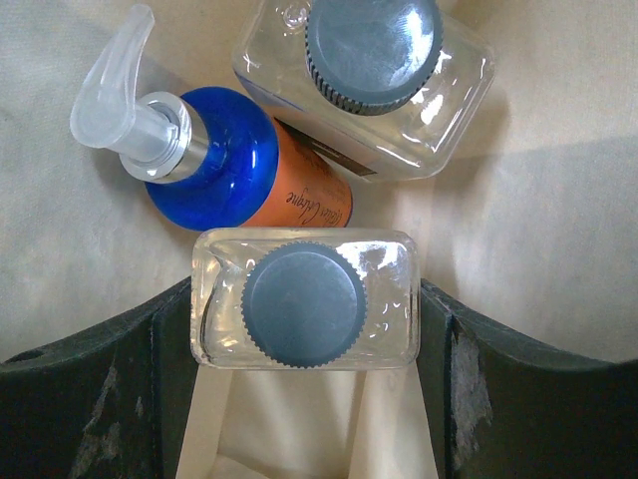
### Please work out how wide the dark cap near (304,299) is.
~29mm

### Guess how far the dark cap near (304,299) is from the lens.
~92mm

